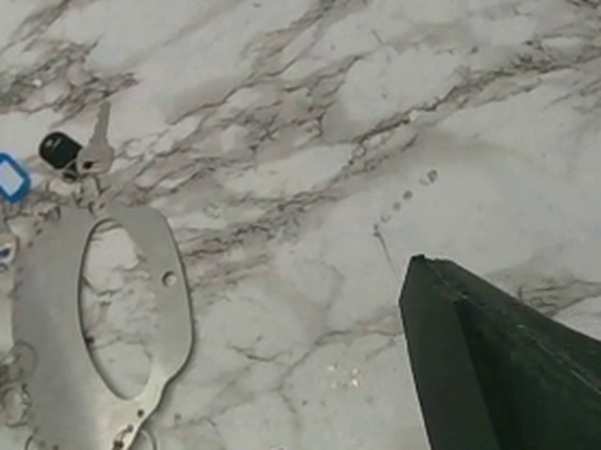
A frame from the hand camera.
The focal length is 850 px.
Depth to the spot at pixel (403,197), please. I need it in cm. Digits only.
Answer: 43.5
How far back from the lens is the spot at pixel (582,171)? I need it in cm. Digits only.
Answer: 40.4
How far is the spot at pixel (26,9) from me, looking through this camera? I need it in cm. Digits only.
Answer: 61.4
